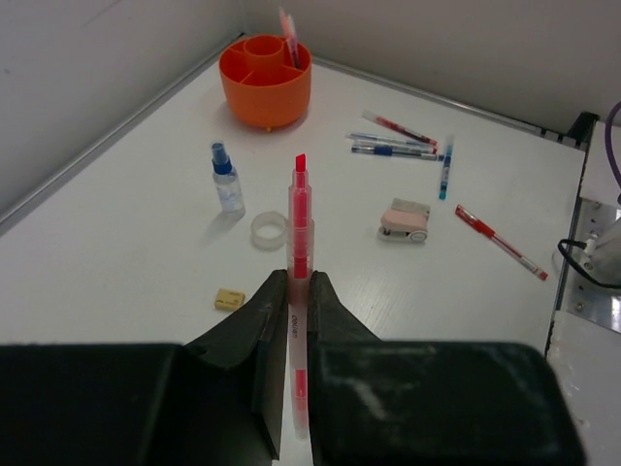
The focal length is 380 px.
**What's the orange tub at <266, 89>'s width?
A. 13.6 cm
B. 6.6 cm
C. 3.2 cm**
A.

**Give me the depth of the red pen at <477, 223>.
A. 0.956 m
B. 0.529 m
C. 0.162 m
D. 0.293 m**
B.

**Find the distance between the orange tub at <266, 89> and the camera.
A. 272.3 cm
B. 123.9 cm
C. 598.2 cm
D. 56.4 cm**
D.

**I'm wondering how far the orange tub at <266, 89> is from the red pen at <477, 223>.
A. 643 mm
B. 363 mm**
B.

